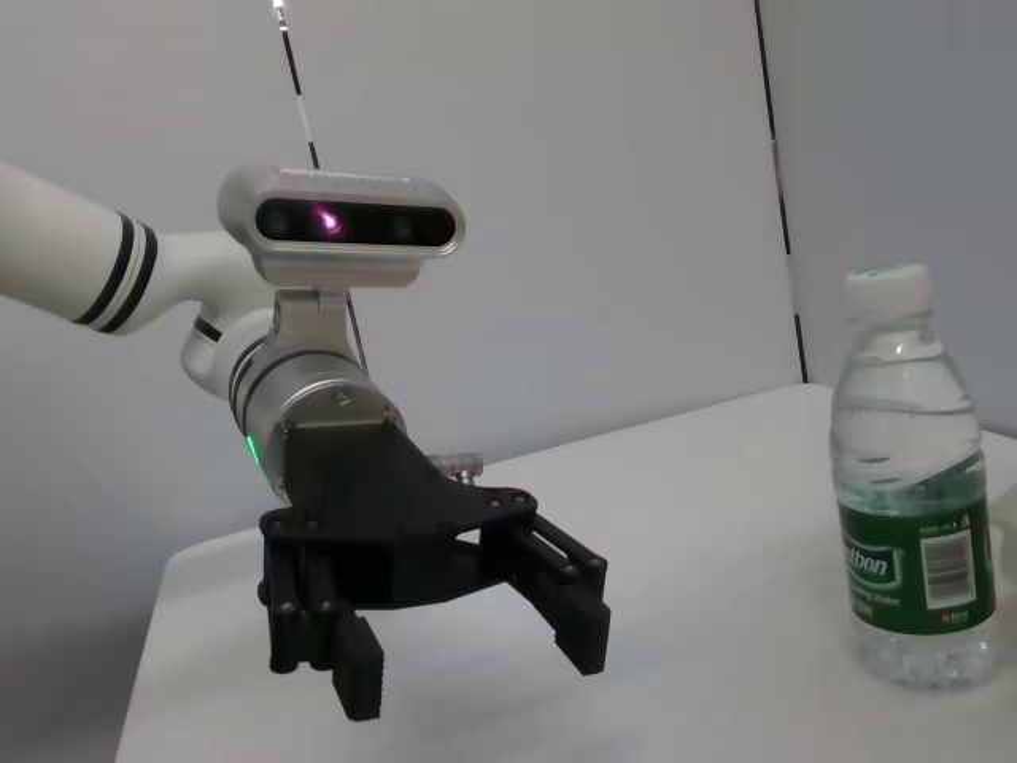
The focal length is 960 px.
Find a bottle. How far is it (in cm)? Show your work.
Location: (906, 433)
Endpoints: (882, 266), (937, 686)
Span in pixels = √((937 - 882)² + (686 - 266)²) = 424 px
True span ≈ 17.9 cm
Depth = focal length × true span / span in pixels = 960 × 17.9 / 424 = 40.5 cm
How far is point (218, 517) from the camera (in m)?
0.839
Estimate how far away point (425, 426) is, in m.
0.878
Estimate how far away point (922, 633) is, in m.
0.404
